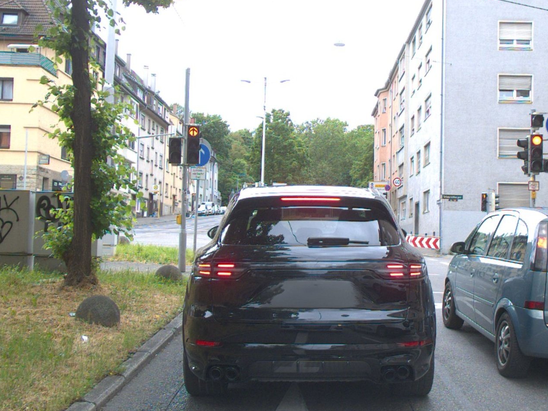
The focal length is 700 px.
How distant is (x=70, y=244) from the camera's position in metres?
10.1

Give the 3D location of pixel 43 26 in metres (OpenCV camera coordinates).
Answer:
(-3.11, -2.31, 9.68)

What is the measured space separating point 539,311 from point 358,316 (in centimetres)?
216

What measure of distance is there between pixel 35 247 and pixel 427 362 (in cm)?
929

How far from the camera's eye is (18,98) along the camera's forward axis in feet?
156

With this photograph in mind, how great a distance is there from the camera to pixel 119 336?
24.7 feet

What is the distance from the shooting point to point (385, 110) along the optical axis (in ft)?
213

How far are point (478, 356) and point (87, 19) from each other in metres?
6.63

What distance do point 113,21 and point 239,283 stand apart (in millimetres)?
6137

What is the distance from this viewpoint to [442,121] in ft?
120

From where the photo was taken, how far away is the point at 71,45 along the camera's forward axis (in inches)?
389

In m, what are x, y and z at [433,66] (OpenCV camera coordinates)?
(9.24, -7.69, 40.10)

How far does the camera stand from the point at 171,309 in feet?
31.3

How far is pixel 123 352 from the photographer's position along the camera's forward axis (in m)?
6.84

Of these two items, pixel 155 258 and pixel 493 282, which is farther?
pixel 155 258

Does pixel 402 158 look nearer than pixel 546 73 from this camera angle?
No

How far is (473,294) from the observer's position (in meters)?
7.64

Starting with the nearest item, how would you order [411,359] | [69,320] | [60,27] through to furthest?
[411,359] < [69,320] < [60,27]

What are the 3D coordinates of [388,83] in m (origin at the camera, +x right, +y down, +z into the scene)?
(10.21, -10.38, 62.01)

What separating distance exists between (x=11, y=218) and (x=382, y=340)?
9.41 m

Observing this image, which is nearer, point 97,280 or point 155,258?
point 97,280

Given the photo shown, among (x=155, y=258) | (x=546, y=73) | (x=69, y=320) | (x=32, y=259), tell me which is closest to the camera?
(x=69, y=320)

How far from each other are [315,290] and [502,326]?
289cm
